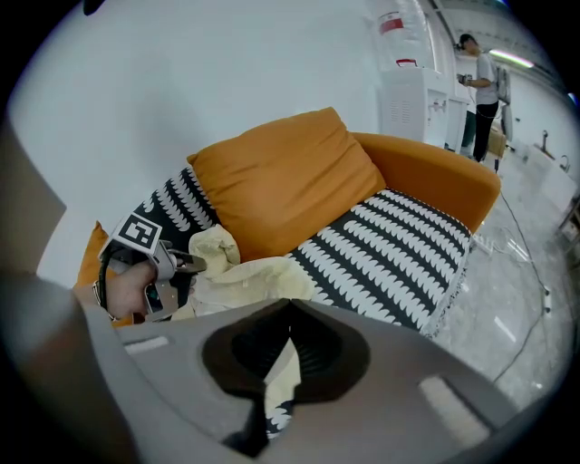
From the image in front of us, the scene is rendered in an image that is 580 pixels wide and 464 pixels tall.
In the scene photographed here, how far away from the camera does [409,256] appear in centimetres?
25.0

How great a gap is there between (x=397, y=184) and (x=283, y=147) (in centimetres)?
39.0

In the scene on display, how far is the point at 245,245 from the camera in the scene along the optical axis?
316mm

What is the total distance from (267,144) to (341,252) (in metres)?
0.327

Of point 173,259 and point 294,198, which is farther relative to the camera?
point 294,198

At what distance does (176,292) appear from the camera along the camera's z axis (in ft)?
0.616

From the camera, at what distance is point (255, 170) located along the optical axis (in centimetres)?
30.5

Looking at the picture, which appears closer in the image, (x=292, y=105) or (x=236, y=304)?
(x=236, y=304)

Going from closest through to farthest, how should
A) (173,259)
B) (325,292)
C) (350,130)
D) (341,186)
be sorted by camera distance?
(173,259), (325,292), (341,186), (350,130)

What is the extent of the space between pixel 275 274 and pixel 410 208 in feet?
1.371

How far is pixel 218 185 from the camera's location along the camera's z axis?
0.992 feet

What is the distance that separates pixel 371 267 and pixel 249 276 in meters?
0.266

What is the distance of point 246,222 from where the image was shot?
301mm

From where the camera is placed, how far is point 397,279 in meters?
0.230

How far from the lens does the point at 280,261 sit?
296 mm

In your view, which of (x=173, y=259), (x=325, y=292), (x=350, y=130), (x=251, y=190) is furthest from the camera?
(x=350, y=130)

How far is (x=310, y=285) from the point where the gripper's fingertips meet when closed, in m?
0.187

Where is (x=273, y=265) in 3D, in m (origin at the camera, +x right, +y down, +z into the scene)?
(-0.037, 0.071, 0.290)

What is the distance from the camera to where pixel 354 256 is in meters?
0.295

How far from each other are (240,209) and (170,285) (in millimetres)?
206

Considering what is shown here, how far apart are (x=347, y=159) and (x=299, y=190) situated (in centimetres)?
18.1

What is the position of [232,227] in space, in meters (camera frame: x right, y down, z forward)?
(-0.136, -0.012, 0.309)

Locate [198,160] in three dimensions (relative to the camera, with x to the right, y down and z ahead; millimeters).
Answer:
(-243, -189, 302)

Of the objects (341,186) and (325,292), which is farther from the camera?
(341,186)

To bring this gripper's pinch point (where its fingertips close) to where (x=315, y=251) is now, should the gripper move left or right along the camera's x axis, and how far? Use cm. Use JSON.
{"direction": "right", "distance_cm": 7.1}

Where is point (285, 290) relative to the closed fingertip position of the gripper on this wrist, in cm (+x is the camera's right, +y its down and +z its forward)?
(-0.2, 7.0, 16.9)

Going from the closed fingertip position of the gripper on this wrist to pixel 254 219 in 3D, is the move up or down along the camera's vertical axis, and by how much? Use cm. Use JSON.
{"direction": "up", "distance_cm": 8.0}
